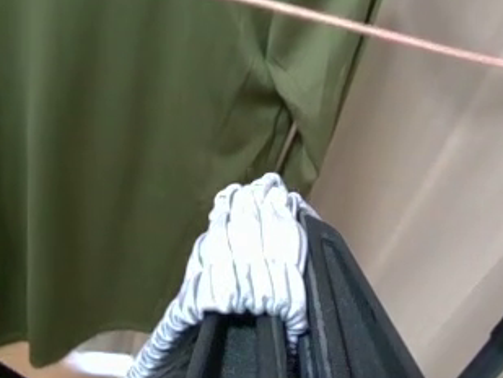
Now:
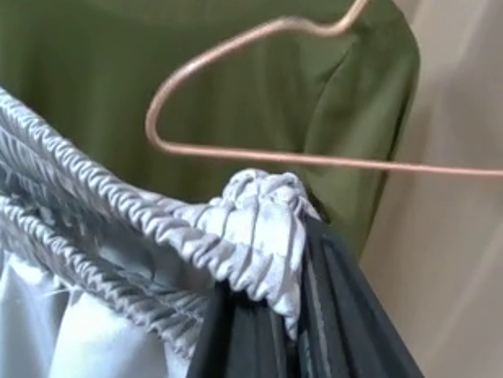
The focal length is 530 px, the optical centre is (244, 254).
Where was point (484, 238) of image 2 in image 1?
[441, 141]
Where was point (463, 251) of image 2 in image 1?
[419, 154]
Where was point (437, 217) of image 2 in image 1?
[396, 119]
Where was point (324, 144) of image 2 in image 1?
[289, 33]
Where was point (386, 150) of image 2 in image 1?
[353, 43]
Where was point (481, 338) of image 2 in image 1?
[430, 241]
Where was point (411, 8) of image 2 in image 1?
out of view
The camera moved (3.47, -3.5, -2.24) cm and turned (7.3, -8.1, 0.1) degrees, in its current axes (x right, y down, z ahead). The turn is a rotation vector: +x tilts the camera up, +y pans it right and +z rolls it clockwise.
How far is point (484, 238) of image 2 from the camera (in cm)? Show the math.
Match in image 1: (441, 141)
Lens distortion: small
With the camera's turn undone = (441, 141) rotated by (-7.3, 8.1, -0.1) degrees = (527, 205)
Disparity in x = 527 − 484 = 43 px
Pixels from centre = 527 − 244 = 283 px
Depth = (focal length × move right − pixels from centre × move ahead) ÷ disparity = (530 × 3.47 − 283 × (-2.24)) ÷ 43 = (1839.1 − (-633.92)) ÷ 43 = 2473.02 ÷ 43 = 57.5 cm
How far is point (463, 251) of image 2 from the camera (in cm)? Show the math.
Match in image 1: (419, 154)
Lens distortion: small
With the camera's turn undone = (419, 154) rotated by (-7.3, 8.1, -0.1) degrees = (503, 219)
Disparity in x = 503 − 463 = 40 px
Pixels from centre = 503 − 244 = 259 px
Depth = (focal length × move right − pixels from centre × move ahead) ÷ disparity = (530 × 3.47 − 259 × (-2.24)) ÷ 40 = (1839.1 − (-580.16)) ÷ 40 = 2419.26 ÷ 40 = 60.5 cm
